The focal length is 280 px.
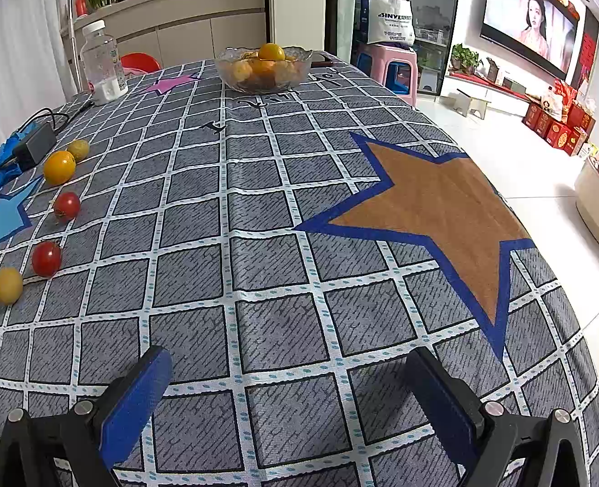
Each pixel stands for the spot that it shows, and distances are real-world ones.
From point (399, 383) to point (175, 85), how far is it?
0.47m

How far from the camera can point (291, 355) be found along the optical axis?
110 millimetres

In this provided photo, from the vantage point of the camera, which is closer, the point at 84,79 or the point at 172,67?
the point at 172,67

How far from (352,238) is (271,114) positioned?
0.17 m

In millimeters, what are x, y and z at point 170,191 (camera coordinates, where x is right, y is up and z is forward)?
(-90, 38, 180)

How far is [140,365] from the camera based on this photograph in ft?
0.27

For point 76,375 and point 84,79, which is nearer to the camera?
point 76,375

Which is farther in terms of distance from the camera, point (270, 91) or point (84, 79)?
point (84, 79)

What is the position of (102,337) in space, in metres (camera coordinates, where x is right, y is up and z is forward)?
(-0.097, -0.044, 0.107)

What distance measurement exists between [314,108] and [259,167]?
11.9cm

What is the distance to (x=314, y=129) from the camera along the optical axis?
0.783 ft

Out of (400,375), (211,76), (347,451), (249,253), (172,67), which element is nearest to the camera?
(347,451)

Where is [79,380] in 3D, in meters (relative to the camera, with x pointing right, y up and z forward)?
(-0.106, -0.064, 0.091)

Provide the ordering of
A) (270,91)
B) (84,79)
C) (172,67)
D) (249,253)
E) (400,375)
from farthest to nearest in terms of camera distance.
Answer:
(84,79) → (172,67) → (270,91) → (249,253) → (400,375)

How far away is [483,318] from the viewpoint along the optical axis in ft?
0.39

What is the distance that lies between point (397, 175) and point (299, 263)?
108mm

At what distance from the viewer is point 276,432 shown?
3.48 inches

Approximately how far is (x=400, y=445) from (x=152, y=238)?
167mm

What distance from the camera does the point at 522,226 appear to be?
0.511 feet

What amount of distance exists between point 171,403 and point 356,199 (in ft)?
0.50

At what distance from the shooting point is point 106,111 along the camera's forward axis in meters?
0.33

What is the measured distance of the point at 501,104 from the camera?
193.9 centimetres

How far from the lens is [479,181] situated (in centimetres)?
18.6
